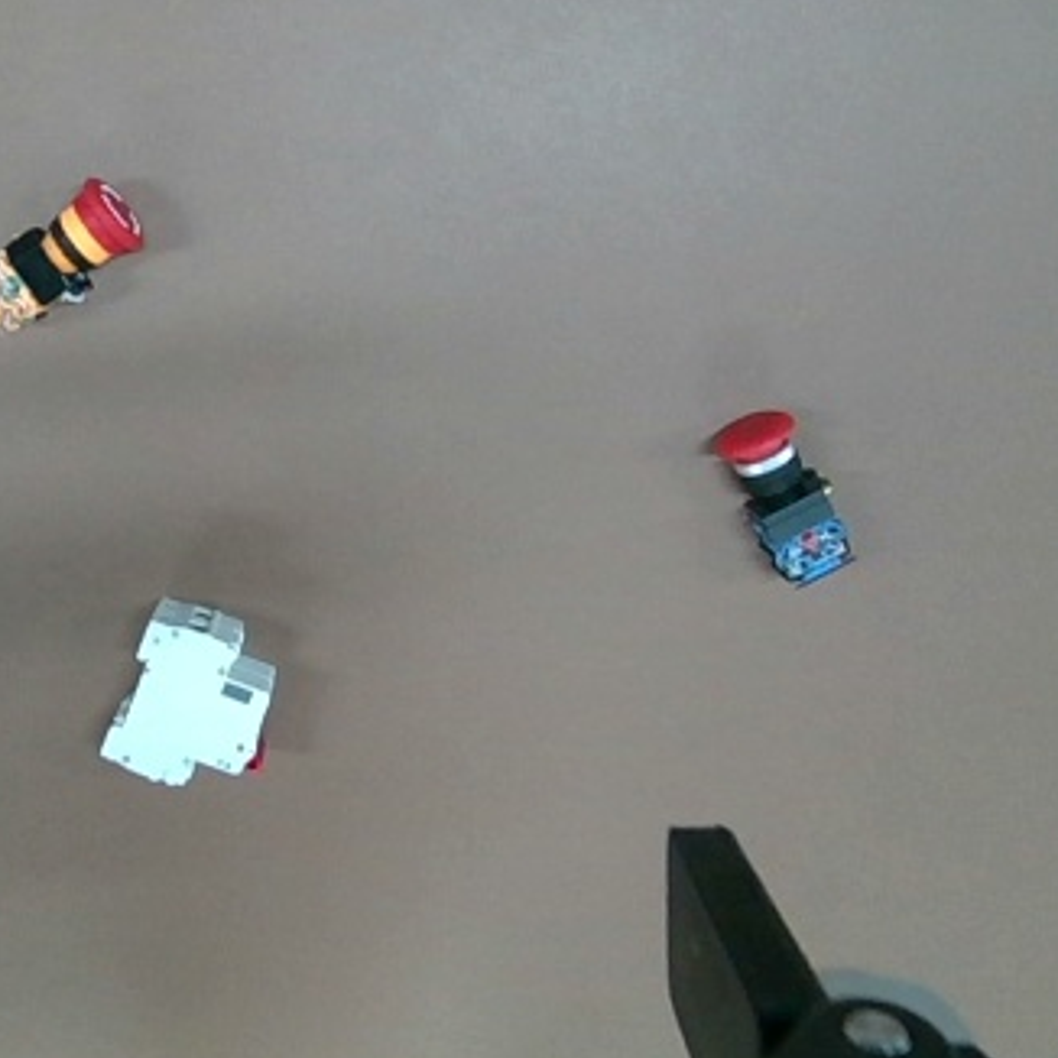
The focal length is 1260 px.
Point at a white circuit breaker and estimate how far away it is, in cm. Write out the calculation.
Position in the image: (196, 709)
Endpoints: (170, 783), (233, 616)
Size in pixels = √((233 − 170)² + (783 − 616)²) = 178 px
Real size ≈ 8.3 cm
Distance = focal length × real size ÷ size in pixels = 1260 × 8.3 ÷ 178 = 58.8 cm
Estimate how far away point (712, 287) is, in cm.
58.9
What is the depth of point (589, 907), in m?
0.644
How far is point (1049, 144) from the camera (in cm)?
57.7
